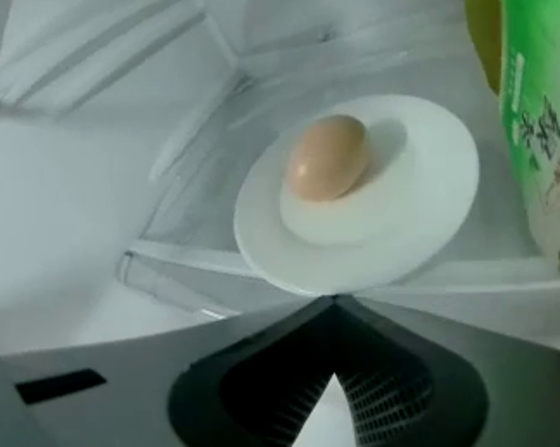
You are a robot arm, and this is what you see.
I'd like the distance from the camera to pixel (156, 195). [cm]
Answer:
~26.9 cm
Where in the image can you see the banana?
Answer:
Not found
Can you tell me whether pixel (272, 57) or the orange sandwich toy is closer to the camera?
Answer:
Not in view
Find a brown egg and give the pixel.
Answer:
(329, 157)
